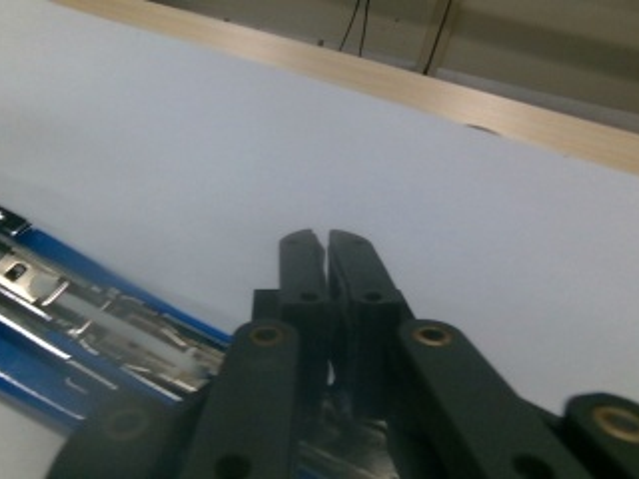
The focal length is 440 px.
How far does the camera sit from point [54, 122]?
23.1 cm.
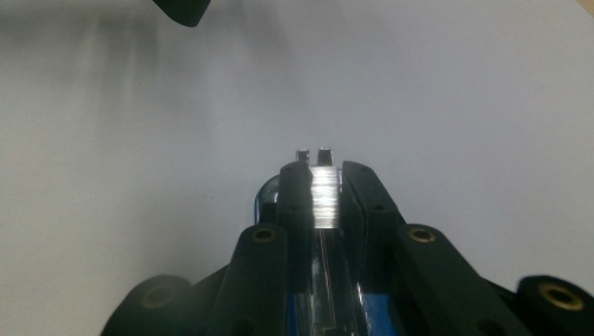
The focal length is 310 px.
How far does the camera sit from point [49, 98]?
19.9 cm.
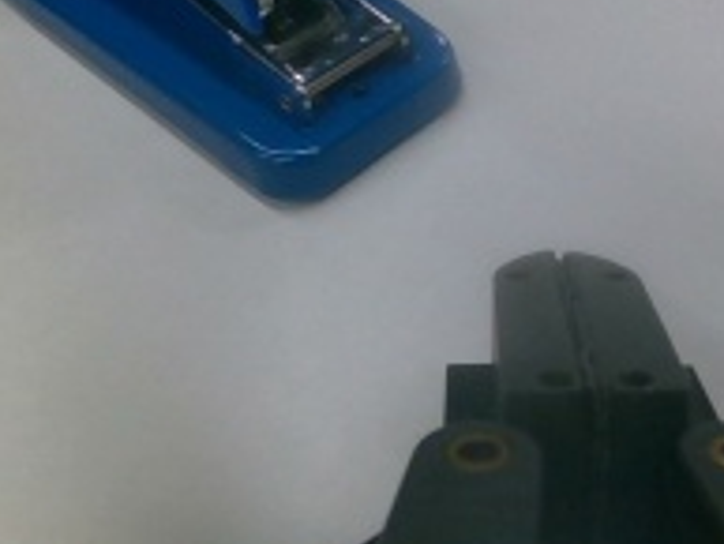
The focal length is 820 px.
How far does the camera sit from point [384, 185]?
15.6 cm.
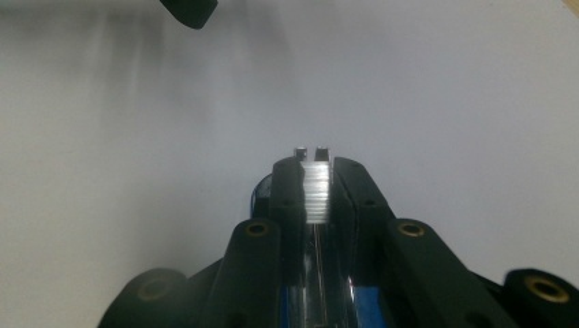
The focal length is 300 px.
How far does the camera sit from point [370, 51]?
21.6 cm.
